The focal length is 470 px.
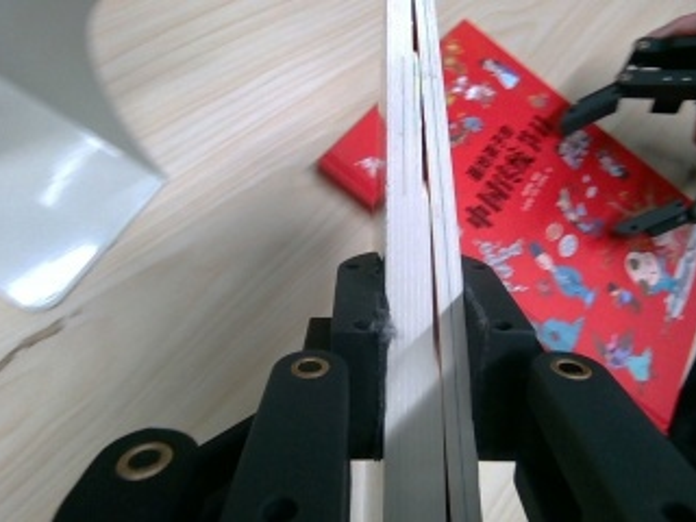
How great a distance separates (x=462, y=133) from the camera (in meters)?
0.29

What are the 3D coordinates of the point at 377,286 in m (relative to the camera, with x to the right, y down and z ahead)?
(0.006, 0.005, 0.095)

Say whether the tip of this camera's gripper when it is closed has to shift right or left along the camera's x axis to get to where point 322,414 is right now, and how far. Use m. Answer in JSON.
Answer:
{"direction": "left", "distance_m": 0.018}

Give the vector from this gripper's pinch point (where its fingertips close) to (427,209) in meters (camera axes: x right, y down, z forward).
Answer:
(0.002, -0.018, -0.015)

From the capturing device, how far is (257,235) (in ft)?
0.81

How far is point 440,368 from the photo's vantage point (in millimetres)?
81

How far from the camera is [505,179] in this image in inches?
11.44

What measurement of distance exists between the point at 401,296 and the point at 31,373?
0.18m

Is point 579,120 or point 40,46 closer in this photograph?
point 40,46

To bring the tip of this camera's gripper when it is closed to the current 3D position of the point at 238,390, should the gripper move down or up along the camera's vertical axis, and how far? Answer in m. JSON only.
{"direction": "down", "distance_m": 0.051}

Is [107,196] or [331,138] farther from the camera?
[331,138]

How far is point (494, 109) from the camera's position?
310 millimetres

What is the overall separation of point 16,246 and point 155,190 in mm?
64

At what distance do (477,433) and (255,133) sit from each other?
0.23 m

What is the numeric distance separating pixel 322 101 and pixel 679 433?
328mm

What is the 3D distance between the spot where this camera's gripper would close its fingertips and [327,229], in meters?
0.15

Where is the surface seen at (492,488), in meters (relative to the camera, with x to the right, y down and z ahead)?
(0.071, 0.111, 0.227)

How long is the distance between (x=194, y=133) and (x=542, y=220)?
210 mm

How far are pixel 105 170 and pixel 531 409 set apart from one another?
0.770 ft

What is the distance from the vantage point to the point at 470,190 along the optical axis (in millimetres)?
280

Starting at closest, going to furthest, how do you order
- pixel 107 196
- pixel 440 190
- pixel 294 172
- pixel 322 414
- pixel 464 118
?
pixel 322 414, pixel 440 190, pixel 107 196, pixel 294 172, pixel 464 118

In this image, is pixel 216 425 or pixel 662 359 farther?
pixel 662 359

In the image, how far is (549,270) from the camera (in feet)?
0.90

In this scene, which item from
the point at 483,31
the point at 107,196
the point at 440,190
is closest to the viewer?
the point at 440,190

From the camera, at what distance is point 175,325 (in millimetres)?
221

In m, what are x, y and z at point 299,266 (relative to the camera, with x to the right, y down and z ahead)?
(-0.025, 0.003, 0.246)

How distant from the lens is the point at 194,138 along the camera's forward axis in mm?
258
